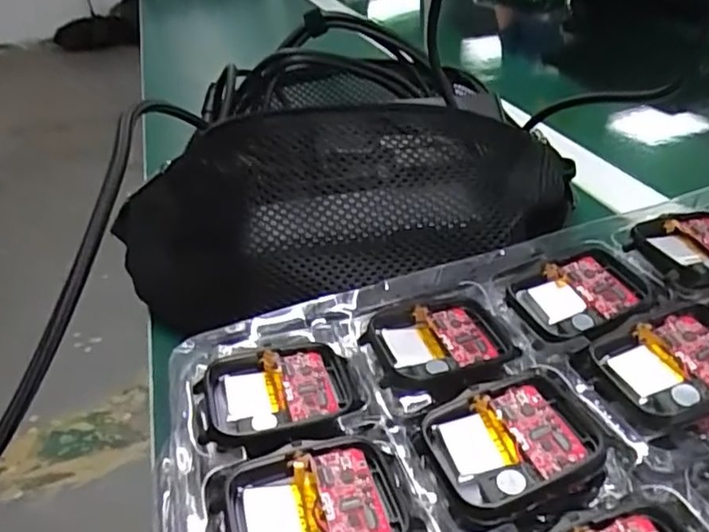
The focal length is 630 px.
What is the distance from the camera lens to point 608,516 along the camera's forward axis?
148 millimetres

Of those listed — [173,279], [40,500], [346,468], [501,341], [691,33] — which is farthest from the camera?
[40,500]

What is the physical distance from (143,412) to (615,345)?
1.241 meters

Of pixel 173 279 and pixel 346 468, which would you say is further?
pixel 173 279

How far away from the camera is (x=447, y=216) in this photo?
0.318 metres

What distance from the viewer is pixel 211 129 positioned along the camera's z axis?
0.341 m

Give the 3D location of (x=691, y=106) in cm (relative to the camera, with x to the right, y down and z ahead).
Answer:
(51.4, -24.4, 93.8)

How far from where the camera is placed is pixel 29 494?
1.167 metres

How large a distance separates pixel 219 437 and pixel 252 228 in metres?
0.150

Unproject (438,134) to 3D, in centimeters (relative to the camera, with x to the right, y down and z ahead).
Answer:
(4.3, -6.7, 31.9)

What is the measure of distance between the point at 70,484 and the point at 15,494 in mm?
94

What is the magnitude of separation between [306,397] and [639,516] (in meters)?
0.099

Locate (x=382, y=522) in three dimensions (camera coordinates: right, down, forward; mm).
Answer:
(7, 65, 159)

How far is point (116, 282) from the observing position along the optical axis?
1556 millimetres

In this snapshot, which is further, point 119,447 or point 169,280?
point 119,447

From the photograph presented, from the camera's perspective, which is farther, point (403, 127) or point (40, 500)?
point (40, 500)

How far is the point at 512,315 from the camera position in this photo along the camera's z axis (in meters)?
0.222

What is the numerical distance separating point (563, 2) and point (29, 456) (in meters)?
1.391

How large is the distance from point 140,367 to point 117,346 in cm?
7.7

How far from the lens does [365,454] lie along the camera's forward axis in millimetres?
176

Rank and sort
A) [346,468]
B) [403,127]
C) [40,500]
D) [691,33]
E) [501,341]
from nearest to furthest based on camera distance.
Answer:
1. [346,468]
2. [501,341]
3. [403,127]
4. [691,33]
5. [40,500]

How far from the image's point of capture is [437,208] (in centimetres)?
31.7

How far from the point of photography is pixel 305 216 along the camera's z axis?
1.021 ft
